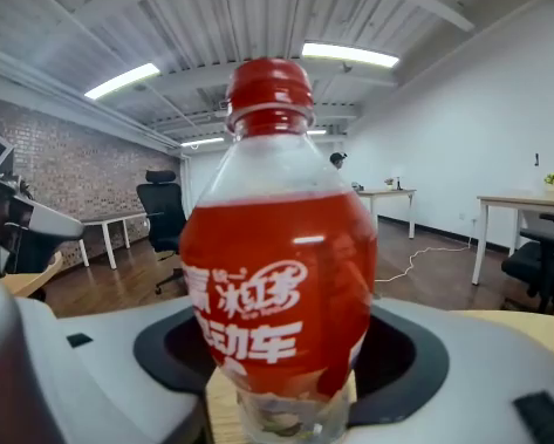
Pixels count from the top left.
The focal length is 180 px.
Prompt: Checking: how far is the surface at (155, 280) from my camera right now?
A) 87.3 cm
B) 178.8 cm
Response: B)

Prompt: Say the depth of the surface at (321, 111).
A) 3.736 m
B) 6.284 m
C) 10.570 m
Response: A)

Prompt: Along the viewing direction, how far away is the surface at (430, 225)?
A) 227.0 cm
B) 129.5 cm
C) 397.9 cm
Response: A)

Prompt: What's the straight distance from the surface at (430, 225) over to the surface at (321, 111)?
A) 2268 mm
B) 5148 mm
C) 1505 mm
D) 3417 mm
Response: D)

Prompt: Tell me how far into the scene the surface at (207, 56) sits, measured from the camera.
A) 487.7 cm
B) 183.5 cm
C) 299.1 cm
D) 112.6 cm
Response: B)

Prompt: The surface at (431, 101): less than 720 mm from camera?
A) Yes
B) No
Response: B)

